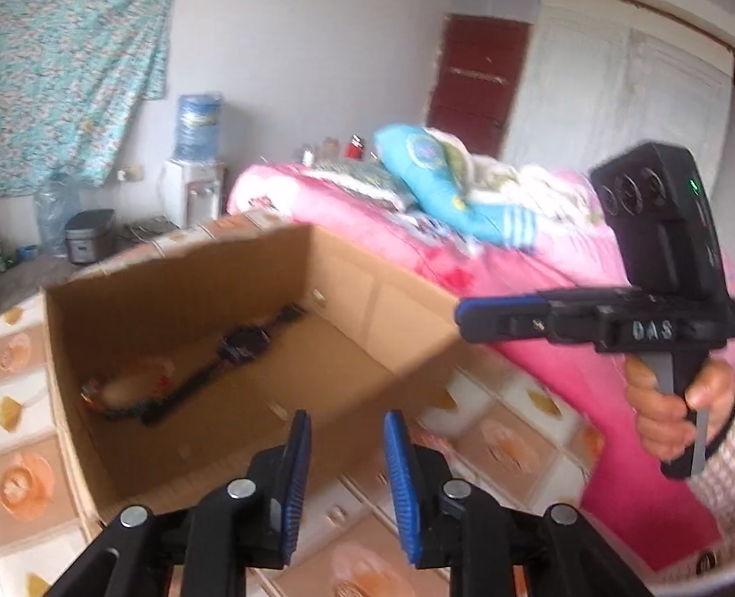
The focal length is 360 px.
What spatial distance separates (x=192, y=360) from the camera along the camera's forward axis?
1.041 ft

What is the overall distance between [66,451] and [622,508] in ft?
1.942

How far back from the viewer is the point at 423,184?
83.3 cm

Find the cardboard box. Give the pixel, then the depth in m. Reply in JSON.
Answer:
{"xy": [401, 319], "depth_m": 0.351}

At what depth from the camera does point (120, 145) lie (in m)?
1.382

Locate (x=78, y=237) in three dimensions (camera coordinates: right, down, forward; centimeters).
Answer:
(-122.0, -30.6, 113.6)

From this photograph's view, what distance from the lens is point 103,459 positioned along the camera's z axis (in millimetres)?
197

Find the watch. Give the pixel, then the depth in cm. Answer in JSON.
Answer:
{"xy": [242, 345], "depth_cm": 33.5}

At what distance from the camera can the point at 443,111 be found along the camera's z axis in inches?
110.76

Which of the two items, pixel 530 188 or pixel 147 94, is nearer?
pixel 530 188

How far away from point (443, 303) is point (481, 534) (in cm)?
26.5

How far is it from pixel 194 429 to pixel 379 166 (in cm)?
81.3

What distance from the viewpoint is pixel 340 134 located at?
244.3cm

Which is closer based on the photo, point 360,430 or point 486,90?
point 360,430

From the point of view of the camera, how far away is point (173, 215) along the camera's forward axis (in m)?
1.745

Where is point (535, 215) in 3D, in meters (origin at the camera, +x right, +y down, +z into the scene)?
(0.386, -0.198, 0.739)

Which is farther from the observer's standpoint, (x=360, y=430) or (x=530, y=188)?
(x=530, y=188)

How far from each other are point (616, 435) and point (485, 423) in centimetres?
20.9

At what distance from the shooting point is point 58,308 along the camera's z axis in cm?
20.8
